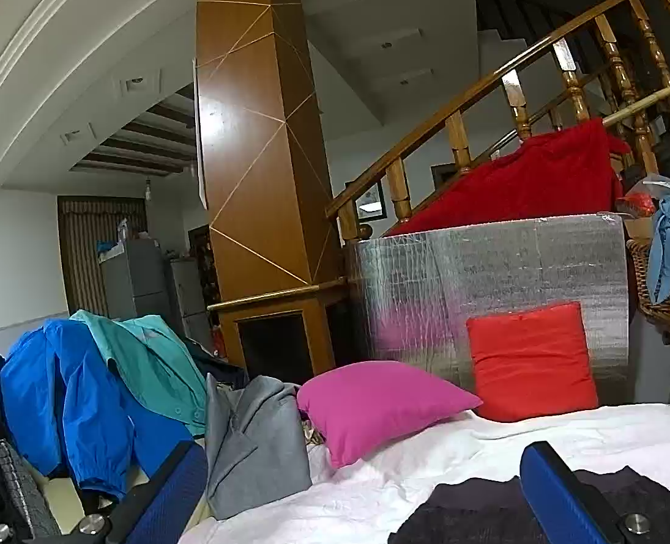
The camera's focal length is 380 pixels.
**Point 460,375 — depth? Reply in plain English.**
Roughly 1.29m.

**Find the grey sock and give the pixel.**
This photo doesn't show any grey sock.

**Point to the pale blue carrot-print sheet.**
This photo doesn't show any pale blue carrot-print sheet.

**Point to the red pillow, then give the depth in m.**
530,362, 1.05m

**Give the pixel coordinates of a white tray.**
I don't see a white tray.

